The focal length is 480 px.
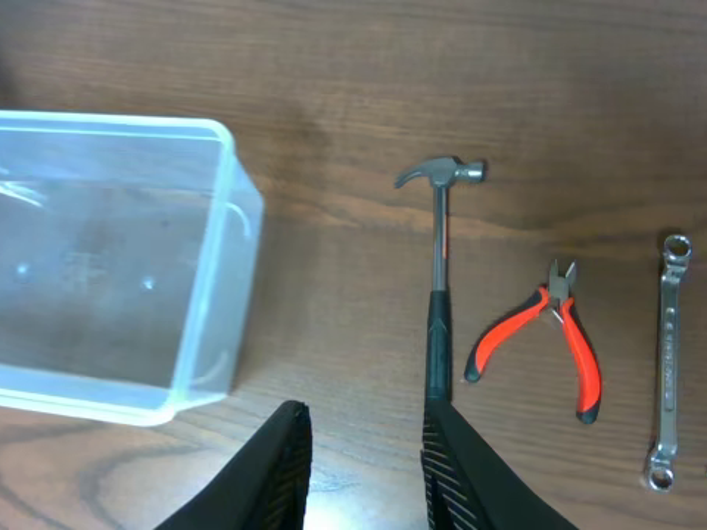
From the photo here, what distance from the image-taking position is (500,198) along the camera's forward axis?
0.358 m

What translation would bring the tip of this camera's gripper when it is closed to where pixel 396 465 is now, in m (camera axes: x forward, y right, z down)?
(0.227, 0.029, 0.101)

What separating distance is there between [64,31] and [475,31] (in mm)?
398

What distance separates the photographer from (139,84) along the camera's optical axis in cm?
44.0

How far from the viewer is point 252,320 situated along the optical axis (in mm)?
365

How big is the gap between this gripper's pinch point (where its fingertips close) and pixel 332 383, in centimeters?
25.3

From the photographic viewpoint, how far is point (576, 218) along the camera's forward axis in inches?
13.60

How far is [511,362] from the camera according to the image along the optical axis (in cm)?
32.7

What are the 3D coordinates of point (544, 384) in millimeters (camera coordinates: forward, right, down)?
(320, 129, 81)

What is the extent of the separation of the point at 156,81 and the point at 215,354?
271mm

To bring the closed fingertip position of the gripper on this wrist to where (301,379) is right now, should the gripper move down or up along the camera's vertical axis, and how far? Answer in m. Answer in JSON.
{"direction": "down", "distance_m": 0.048}

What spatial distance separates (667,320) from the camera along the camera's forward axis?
31.6 centimetres

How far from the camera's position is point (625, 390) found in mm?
311

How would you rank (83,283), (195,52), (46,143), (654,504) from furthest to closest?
(195,52) > (83,283) > (46,143) > (654,504)

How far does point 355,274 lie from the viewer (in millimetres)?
361

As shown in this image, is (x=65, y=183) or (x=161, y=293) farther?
(x=65, y=183)

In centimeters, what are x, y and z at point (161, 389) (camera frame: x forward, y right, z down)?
(36.0, -14.5, 9.4)

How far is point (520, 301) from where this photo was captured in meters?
0.337

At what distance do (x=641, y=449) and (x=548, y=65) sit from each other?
0.290 meters

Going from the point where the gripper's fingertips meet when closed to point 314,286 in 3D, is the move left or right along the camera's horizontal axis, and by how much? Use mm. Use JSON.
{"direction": "left", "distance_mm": 30}

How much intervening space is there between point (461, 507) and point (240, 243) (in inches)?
11.76

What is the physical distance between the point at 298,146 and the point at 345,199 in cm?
6.4

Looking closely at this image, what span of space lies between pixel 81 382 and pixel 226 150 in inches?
8.71

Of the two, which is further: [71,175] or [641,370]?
[71,175]

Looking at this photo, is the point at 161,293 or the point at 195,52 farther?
the point at 195,52

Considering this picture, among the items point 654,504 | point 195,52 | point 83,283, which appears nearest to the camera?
point 654,504

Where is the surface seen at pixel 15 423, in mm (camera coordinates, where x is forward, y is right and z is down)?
(373, -264, 124)
